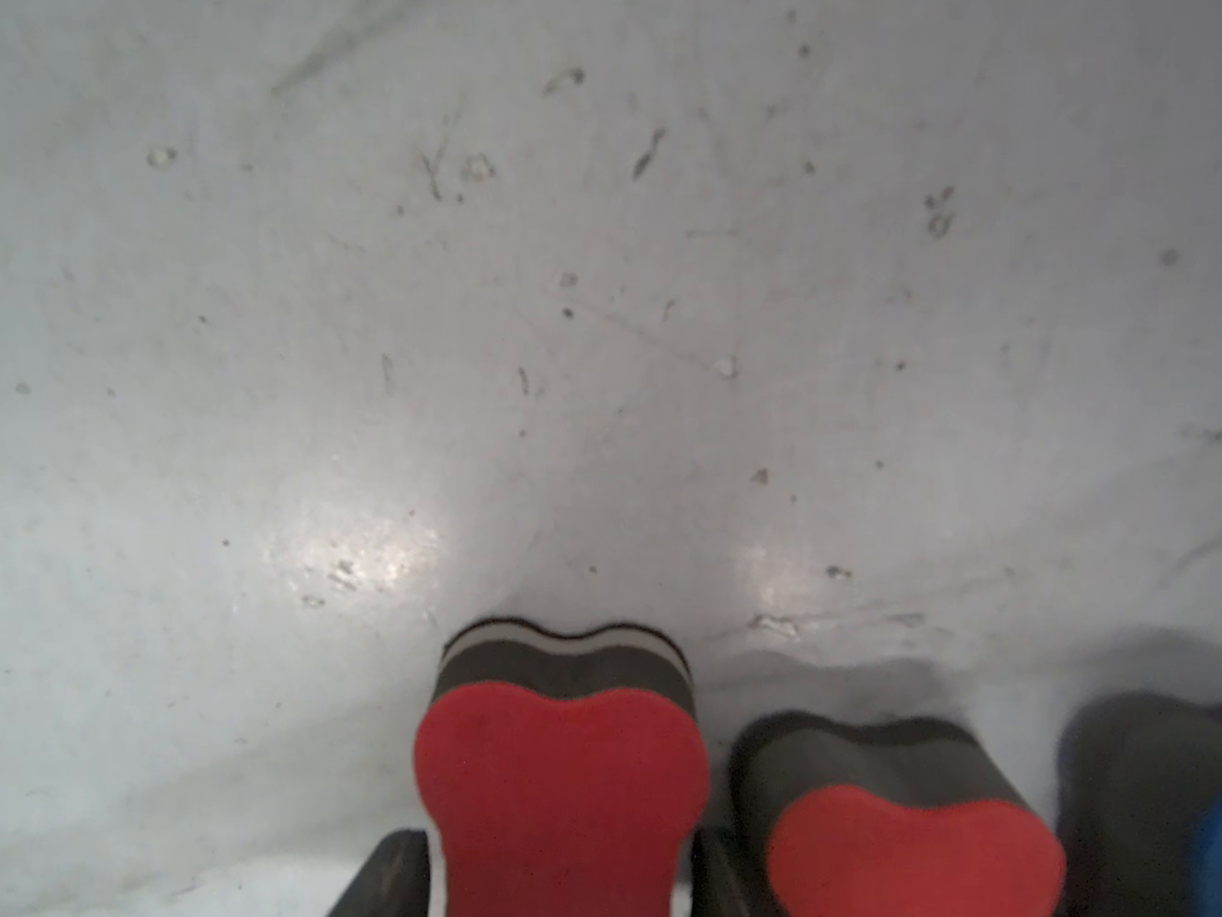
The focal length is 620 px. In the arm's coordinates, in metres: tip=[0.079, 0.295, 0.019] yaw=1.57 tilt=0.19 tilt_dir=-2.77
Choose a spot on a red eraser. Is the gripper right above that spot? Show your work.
Red eraser: at (560, 877)
Going straight down, the gripper lands at: (561, 865)
Gap right in the picture ~ 0.000 m
Gap up in the picture ~ 0.010 m
Picture right, in the arm's axes = (cos(yaw), sin(yaw)) = (cos(1.57), sin(1.57)) = (0.001, 1.000)
Picture up, in the arm's axes = (-sin(yaw), cos(yaw)) = (-1.000, 0.001)
Move = gap right * picture right + gap up * picture up = 0.000 * (0.001, 1.000) + 0.010 * (-1.000, 0.001) = (-0.010, 0.000) m
New position = tip + move = (0.079, 0.295) + (-0.010, 0.000) = (0.069, 0.295) m
Distance to move = sqrt((-0.010)**2 + 0.000**2) = 0.010 m
Lined up (within 0.02 m)? 0.010 < 0.02, so yes
